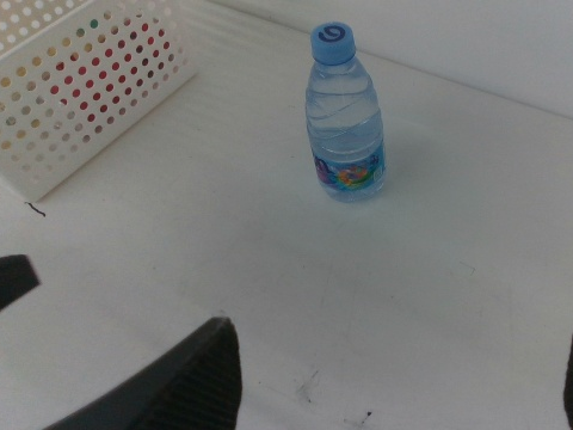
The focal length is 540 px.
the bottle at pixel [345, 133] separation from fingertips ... 33.3 cm
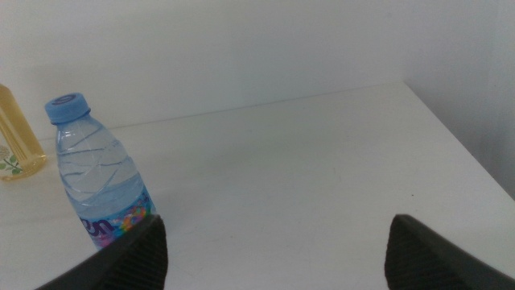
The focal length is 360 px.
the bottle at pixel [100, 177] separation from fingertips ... 24.6 cm
